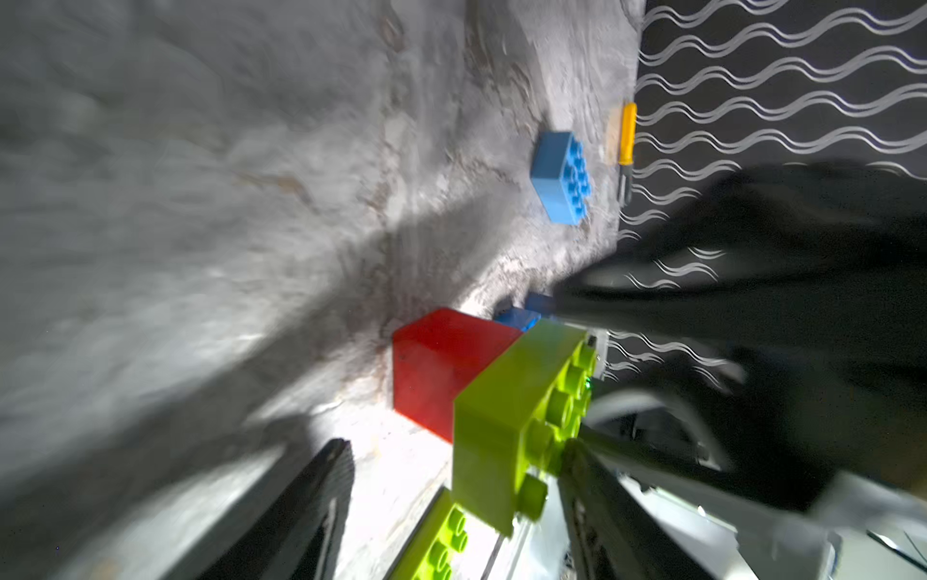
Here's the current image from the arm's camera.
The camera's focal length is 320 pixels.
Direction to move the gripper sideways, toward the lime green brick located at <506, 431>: right.
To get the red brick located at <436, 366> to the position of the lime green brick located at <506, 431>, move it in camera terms 19 millimetres right, 6 millimetres down and 32 millimetres back.
